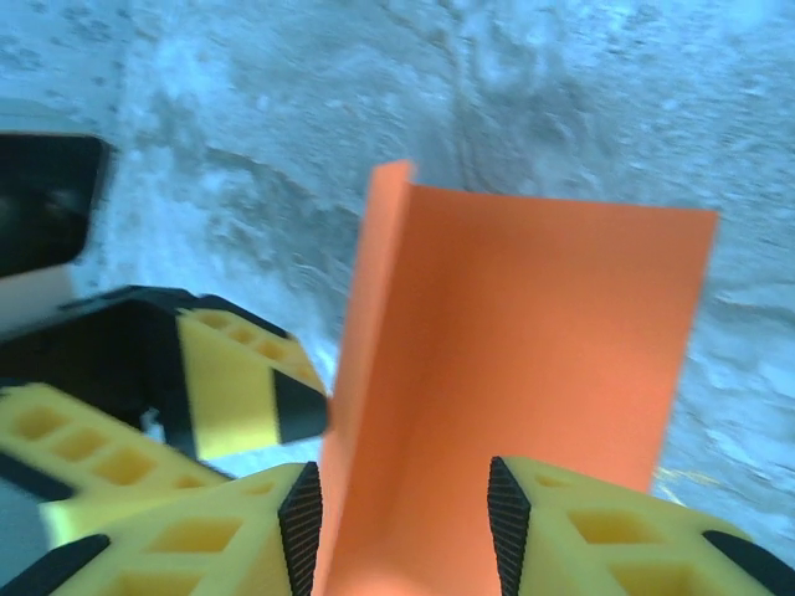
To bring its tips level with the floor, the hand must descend 80 millimeters.
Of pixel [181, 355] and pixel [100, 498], pixel [100, 498] is higher.
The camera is 147 millimeters above the floor.
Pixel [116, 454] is 116 millimeters above the floor.
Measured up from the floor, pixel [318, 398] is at 55 millimeters.
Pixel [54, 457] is 128 millimeters above the floor.
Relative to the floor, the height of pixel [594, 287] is 0 millimeters.
